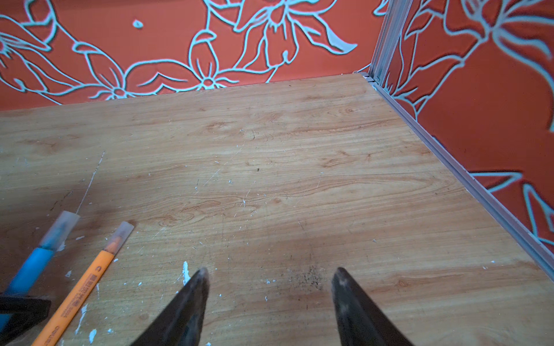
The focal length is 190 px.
The gripper is, relative to the translucent pen cap at pixel (116,242) in this image, on the right.
best vertical move in the frame to get away from the orange pen at pixel (68,311): up
Direction to move the gripper sideways, toward the orange pen at pixel (68,311): left.
